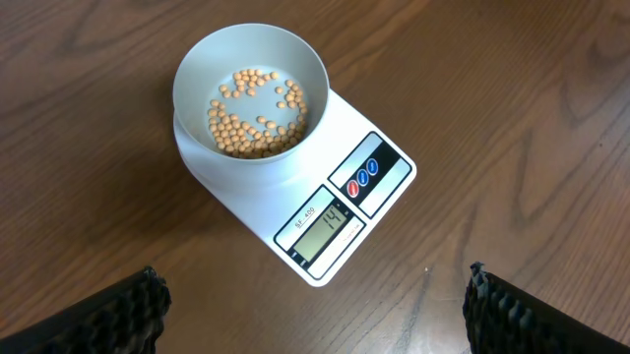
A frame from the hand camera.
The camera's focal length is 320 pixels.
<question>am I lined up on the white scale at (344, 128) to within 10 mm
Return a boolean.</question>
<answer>False</answer>
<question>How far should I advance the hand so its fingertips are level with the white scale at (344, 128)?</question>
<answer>Approx. 22.8 cm.</answer>
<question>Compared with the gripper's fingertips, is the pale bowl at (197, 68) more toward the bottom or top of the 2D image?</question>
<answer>Top.</answer>
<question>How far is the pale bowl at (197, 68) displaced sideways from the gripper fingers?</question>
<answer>Left by 9.8 cm.</answer>
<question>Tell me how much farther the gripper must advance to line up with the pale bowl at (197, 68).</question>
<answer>Approx. 20.2 cm.</answer>
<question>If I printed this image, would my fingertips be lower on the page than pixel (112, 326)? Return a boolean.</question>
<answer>False.</answer>
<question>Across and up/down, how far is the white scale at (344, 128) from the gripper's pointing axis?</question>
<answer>Right by 2.6 cm, down by 2.2 cm.</answer>
